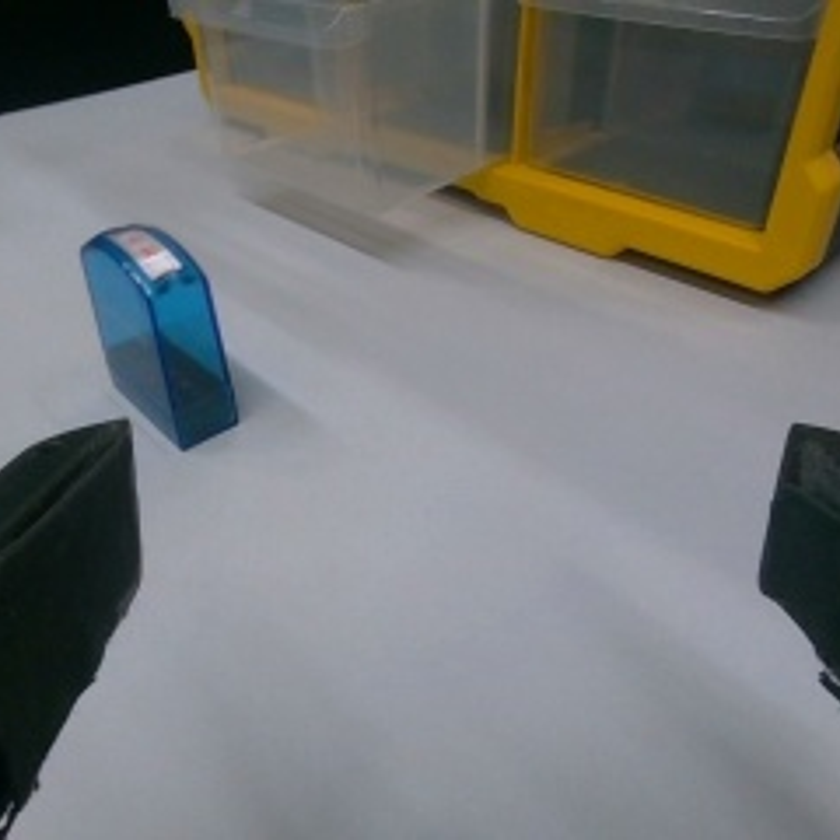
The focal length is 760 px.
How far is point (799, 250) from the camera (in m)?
0.264
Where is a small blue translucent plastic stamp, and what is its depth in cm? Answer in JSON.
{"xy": [145, 278], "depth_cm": 20.9}
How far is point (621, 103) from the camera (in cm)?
30.0
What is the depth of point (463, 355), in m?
0.271
